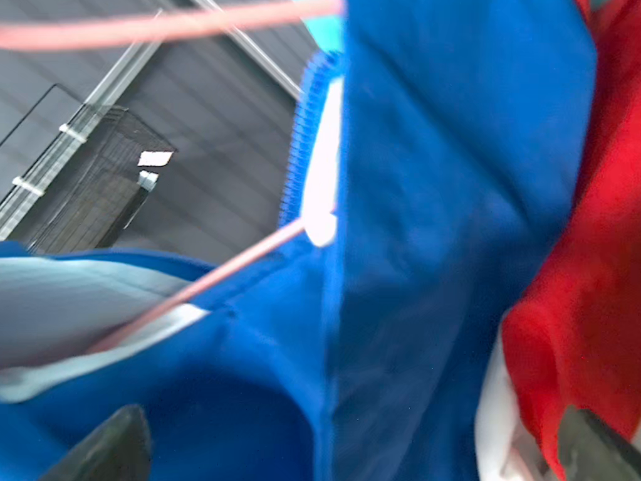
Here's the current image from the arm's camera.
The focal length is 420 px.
Operator: Is it point (119, 459) or point (225, 158) that's closer to the camera? Answer in a sentence.
Robot: That's point (119, 459).
Operator: Is it point (158, 475) or point (174, 115) that's closer to the camera? Answer in a sentence.
Robot: That's point (158, 475).
Operator: Is it point (245, 169) or point (76, 89) that's closer to the camera? Answer in a sentence.
Robot: That's point (76, 89).
Operator: What distance separates point (245, 169) from point (225, 158)? Tell me briefly.
Robot: Straight line: 43 millimetres.
Operator: What's the z-distance of point (71, 465) from the camera? Tell me briefly.
Robot: 84 millimetres from the camera.
Operator: How long would a straight line from point (76, 89) to point (71, 465) be? Answer in a sentence.
Robot: That's roughly 698 millimetres.
